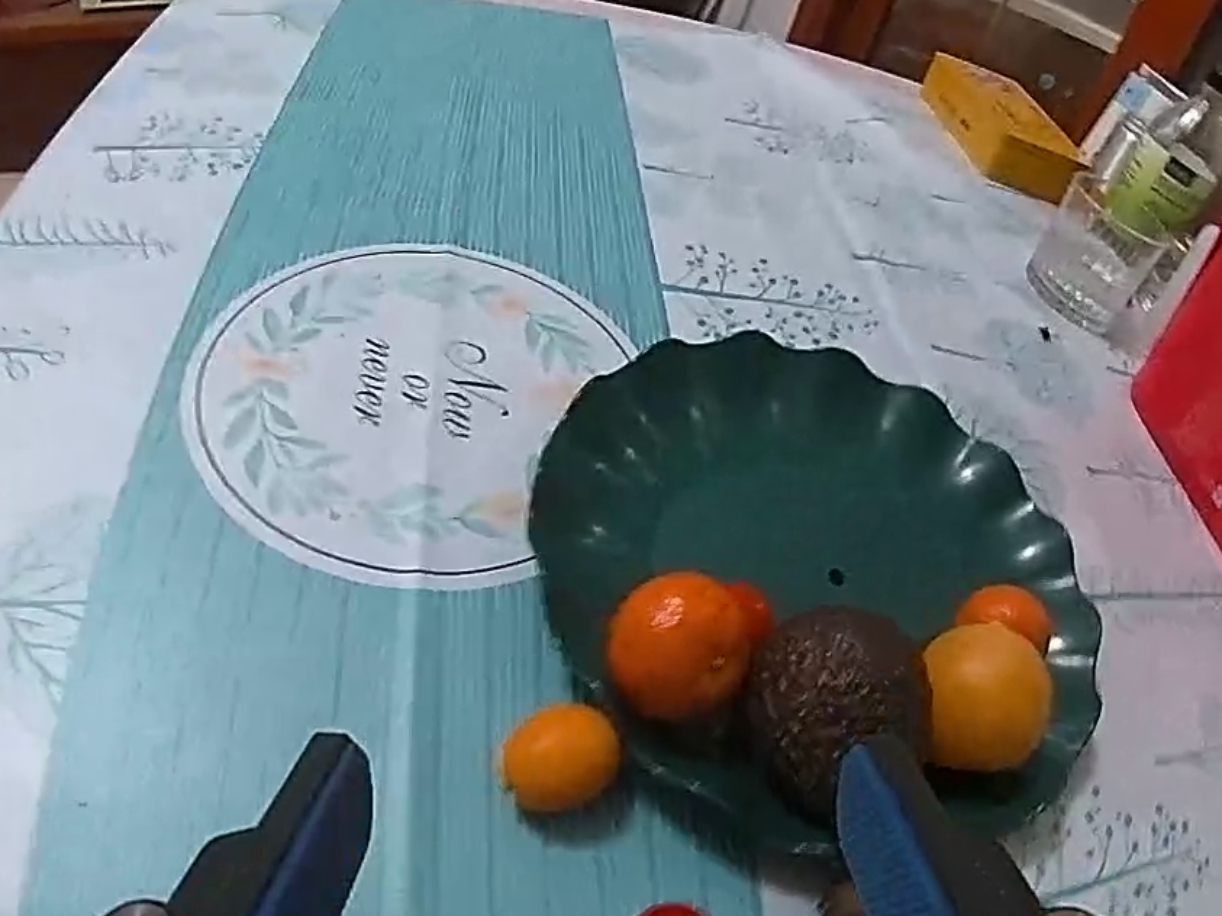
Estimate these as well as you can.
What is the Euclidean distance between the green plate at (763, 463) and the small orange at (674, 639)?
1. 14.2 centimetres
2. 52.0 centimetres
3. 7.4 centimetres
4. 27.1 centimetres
1

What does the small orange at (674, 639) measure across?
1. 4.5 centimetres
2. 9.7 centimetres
1

